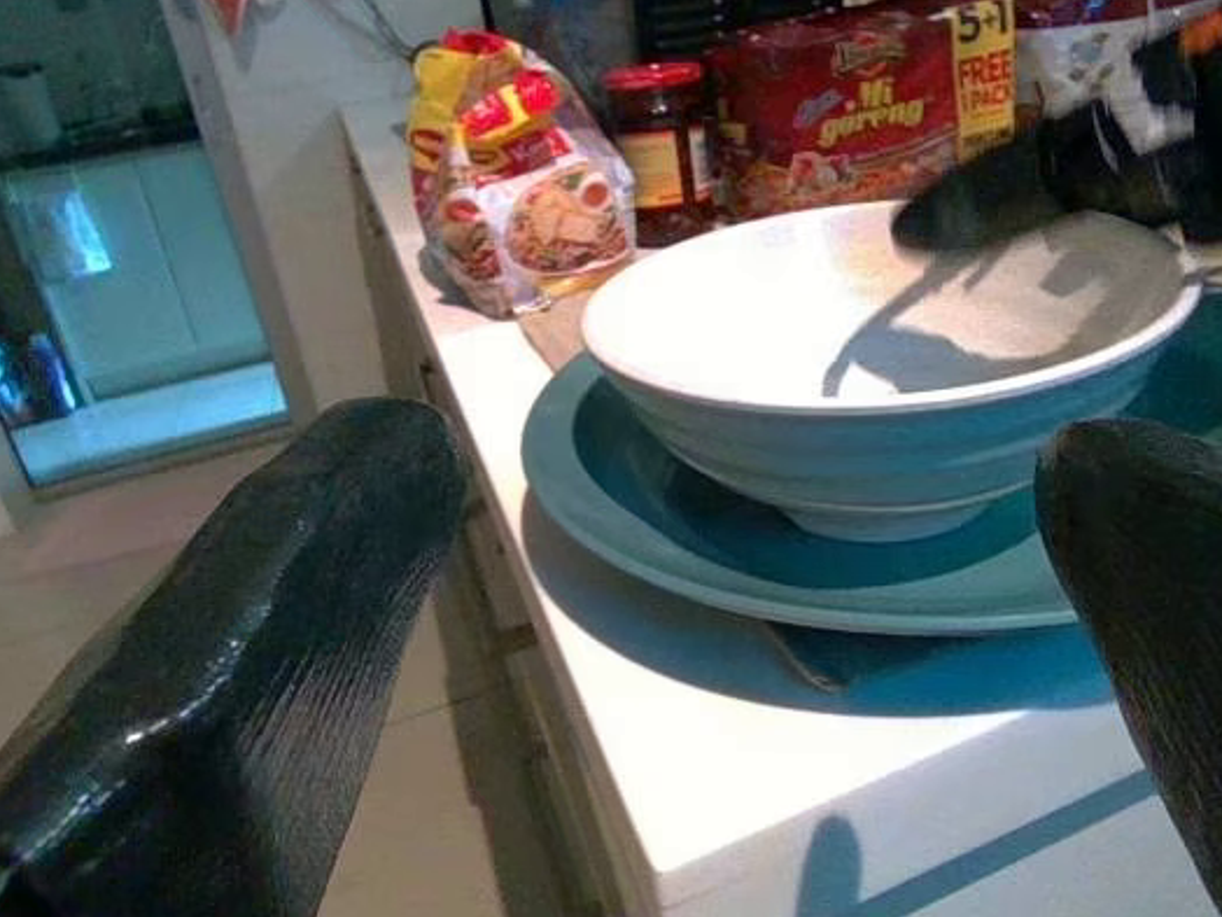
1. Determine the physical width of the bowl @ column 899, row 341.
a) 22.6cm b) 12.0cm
b
